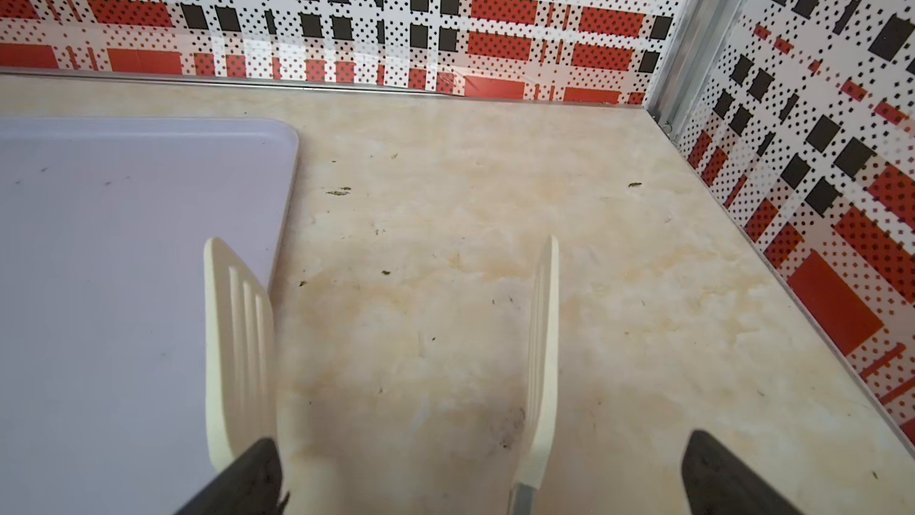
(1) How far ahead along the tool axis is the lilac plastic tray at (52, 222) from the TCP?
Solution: ~6.0 inches
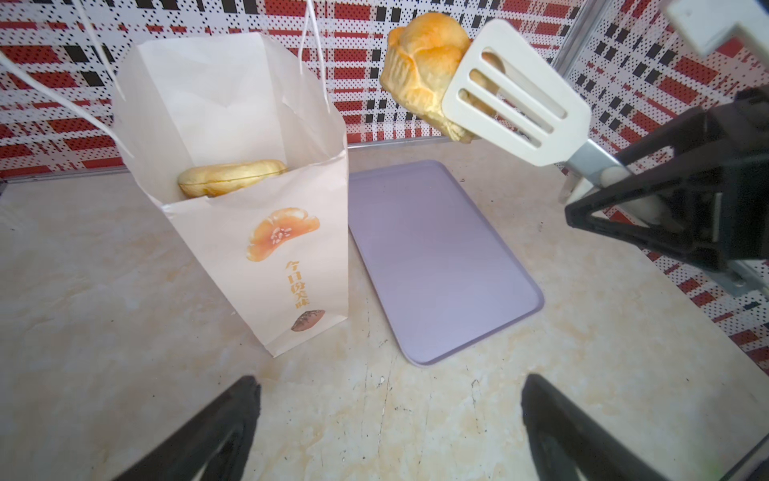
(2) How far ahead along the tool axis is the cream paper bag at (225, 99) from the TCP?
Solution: ~11.0 inches
